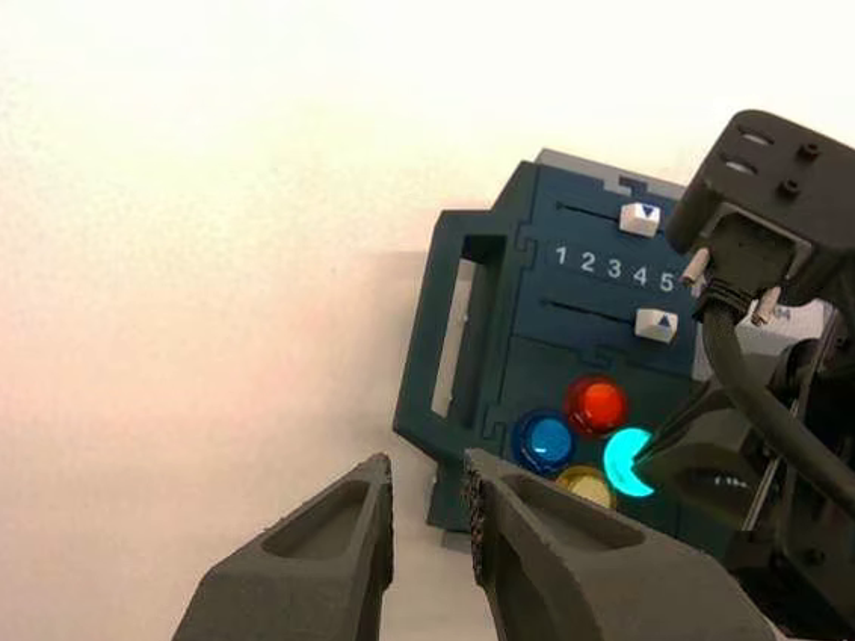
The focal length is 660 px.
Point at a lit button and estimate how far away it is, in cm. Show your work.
Position in the image: (627, 460)
Opposite edges: (625, 428), (629, 496)
Size in the image = √((629 - 625)² + (496 - 428)²) = 68 px
True size ≈ 3.3 cm
Depth = focal length · true size / size in the image = 660 · 3.3 / 68 = 32.0 cm
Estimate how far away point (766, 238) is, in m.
0.17
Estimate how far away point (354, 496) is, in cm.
11.1
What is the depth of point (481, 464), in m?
0.13
